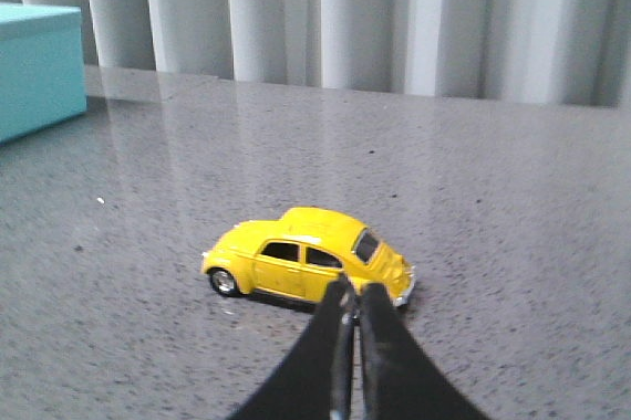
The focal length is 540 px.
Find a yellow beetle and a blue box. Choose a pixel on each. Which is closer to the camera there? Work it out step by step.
Yellow beetle: pixel (289, 256), depth: about 26.4 cm
Blue box: pixel (42, 91), depth: about 51.2 cm
Compare the depths: 26.4 < 51.2
Closer to the camera: yellow beetle
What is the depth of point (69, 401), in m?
0.218
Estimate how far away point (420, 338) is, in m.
0.251
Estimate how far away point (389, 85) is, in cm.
69.8
